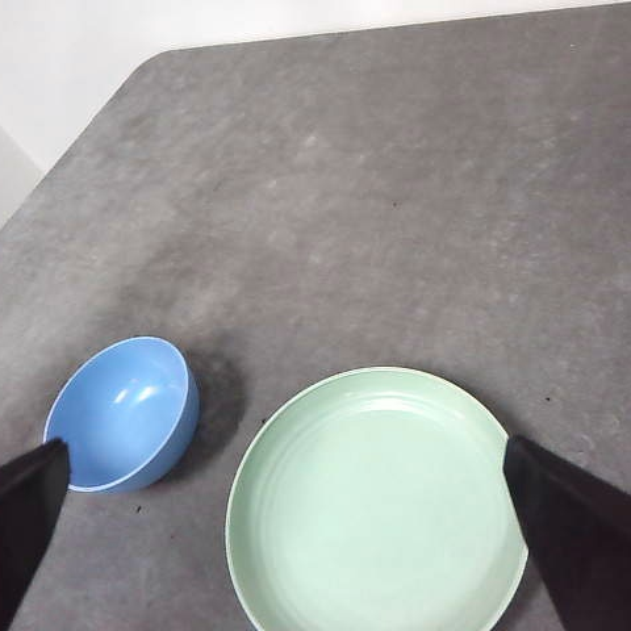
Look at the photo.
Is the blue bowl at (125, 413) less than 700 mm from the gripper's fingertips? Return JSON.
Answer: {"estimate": true}
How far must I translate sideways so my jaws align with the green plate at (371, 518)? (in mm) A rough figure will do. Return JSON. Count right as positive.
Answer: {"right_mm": 56}
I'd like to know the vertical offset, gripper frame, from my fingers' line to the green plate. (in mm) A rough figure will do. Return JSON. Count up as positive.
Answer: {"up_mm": -198}
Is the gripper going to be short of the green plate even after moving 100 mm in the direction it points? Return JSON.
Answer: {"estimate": true}
